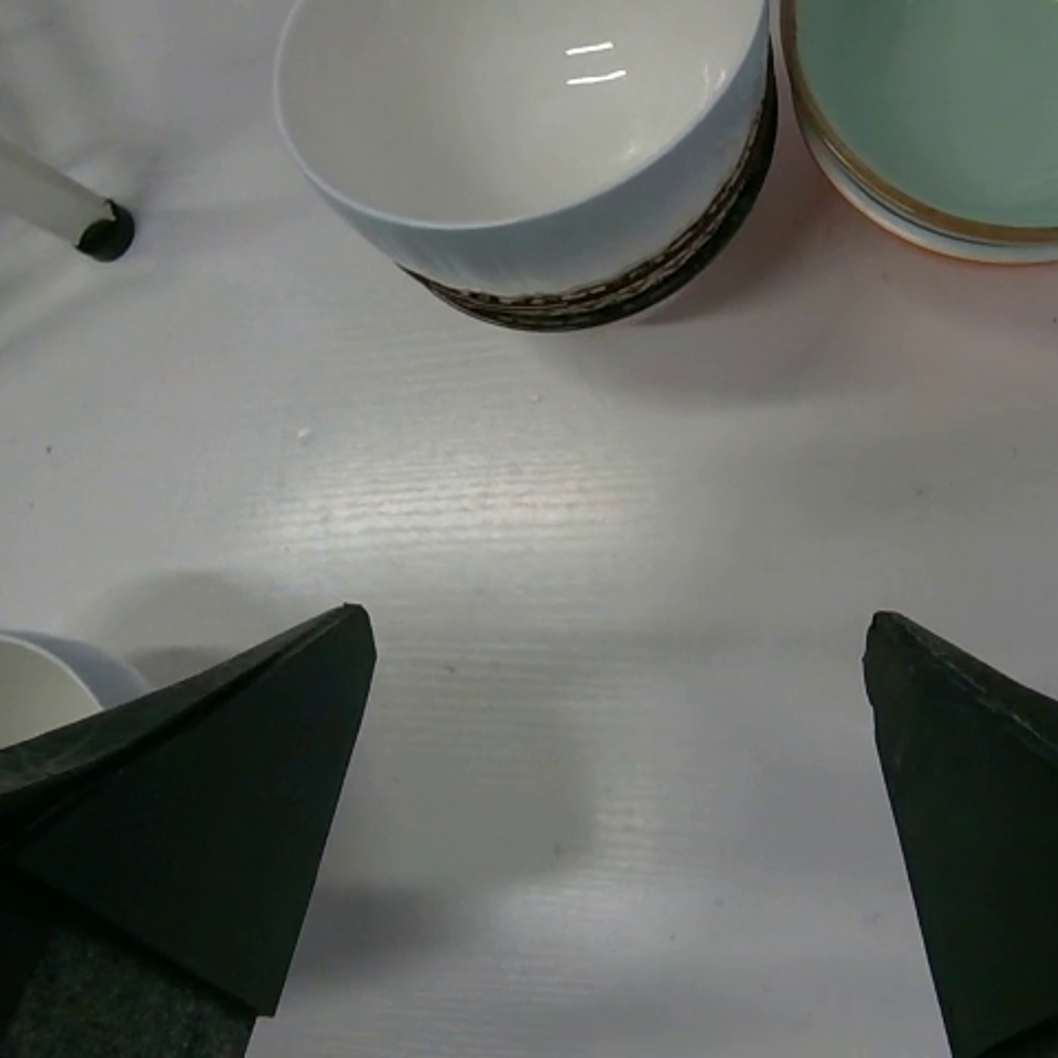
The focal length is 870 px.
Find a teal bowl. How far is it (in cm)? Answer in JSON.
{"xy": [1001, 120], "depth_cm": 27.3}
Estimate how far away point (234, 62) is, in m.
0.330
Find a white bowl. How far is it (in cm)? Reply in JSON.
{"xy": [525, 148], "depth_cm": 23.5}
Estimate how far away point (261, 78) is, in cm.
32.7
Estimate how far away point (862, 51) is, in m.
0.246
